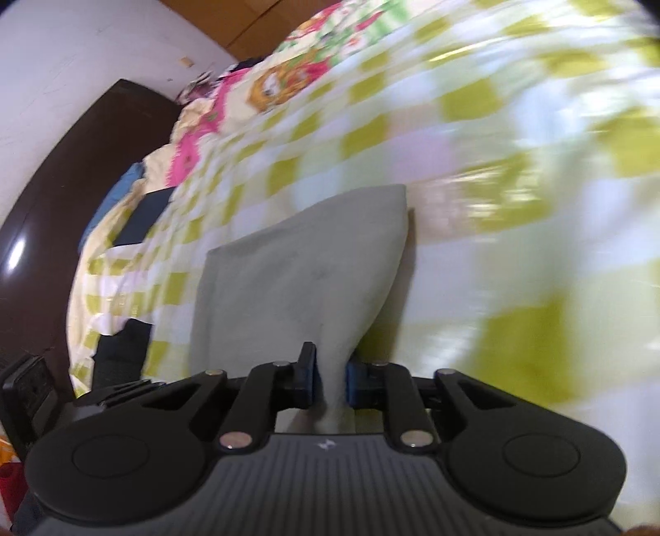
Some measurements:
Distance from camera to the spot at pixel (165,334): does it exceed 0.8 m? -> no
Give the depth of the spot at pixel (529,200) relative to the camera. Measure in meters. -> 0.15
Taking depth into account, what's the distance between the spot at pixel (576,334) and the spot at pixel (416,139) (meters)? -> 0.20
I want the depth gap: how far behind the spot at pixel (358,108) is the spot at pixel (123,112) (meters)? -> 0.75
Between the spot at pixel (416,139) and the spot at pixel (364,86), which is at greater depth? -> spot at pixel (364,86)
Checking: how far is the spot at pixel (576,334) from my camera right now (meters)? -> 0.11
